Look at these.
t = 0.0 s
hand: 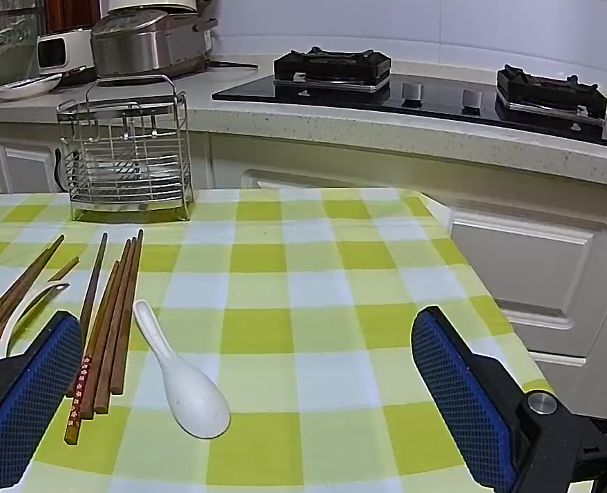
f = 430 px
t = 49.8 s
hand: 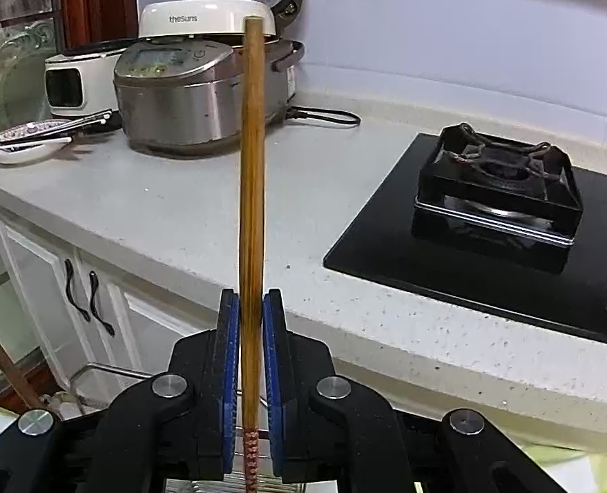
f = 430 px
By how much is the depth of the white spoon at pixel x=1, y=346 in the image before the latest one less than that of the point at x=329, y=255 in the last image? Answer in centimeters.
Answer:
15
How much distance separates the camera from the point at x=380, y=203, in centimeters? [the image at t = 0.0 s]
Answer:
57
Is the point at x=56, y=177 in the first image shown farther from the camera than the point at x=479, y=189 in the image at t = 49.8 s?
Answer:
yes
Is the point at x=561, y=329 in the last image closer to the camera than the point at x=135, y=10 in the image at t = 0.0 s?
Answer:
yes
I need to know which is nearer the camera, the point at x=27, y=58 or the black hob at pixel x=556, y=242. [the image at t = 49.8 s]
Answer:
black hob at pixel x=556, y=242
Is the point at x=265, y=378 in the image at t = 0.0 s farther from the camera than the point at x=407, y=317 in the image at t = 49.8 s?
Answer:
no
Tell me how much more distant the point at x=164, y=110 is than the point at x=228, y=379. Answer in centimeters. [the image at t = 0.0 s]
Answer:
14
